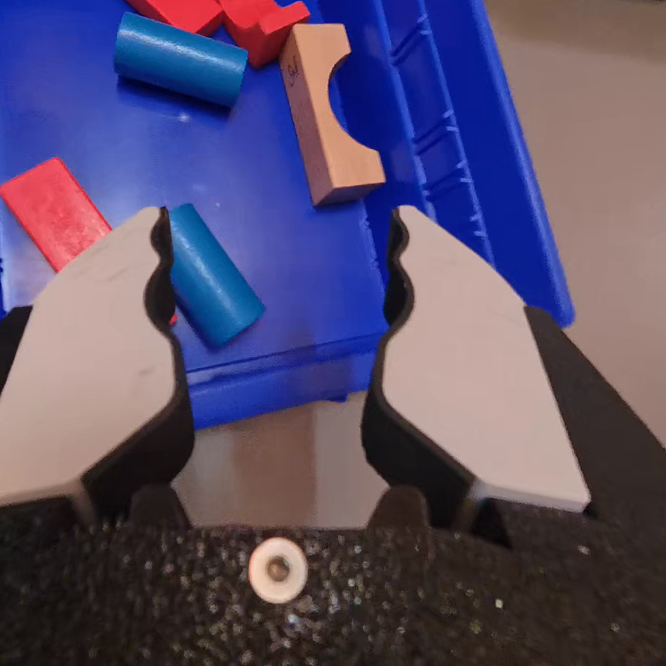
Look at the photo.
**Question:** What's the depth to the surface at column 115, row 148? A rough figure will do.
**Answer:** Looks like 8 in.

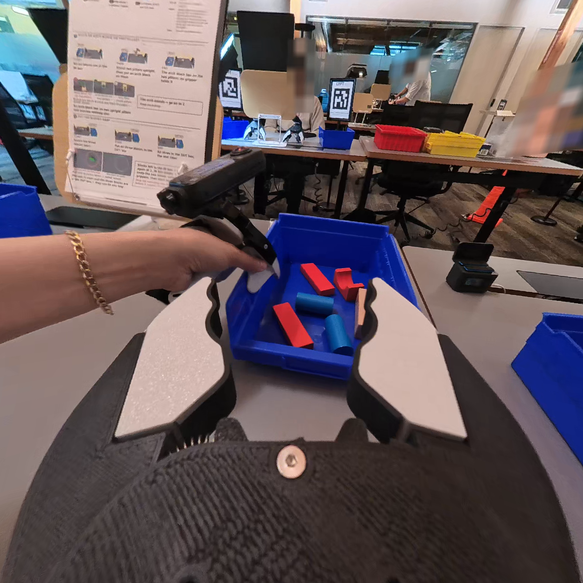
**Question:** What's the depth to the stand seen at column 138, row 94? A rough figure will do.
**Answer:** Looks like 17 in.

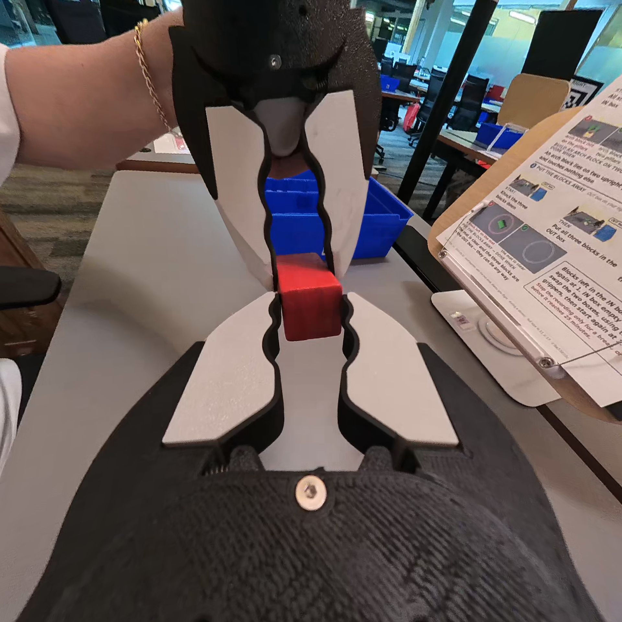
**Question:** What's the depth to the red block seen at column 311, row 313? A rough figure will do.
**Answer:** Looks like 5 in.

